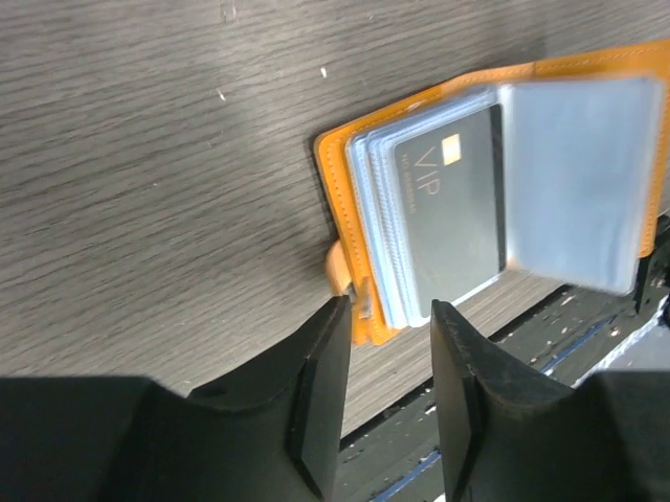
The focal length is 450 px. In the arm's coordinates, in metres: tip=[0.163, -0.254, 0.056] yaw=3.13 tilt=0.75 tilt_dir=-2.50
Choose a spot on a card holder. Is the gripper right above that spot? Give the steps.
Card holder: at (650, 60)
Where the gripper would land: (331, 266)
Gap right in the image ≈ 0.112 m
Gap up in the image ≈ 0.074 m
Image right, in the arm's axes = (cos(yaw), sin(yaw)) = (cos(3.13), sin(3.13)) = (-1.000, 0.012)
Image up, in the arm's axes = (-sin(yaw), cos(yaw)) = (-0.012, -1.000)
Move = gap right × image right + gap up × image up = 0.112 × (-1.000, 0.012) + 0.074 × (-0.012, -1.000) = (-0.113, -0.073) m
New position = tip + move = (0.163, -0.254) + (-0.113, -0.073) = (0.050, -0.327) m
Distance to move = √((-0.113)² + (-0.073)²) = 0.135 m
Lined up (within 0.02 m)? 0.135 ≥ 0.02, so no
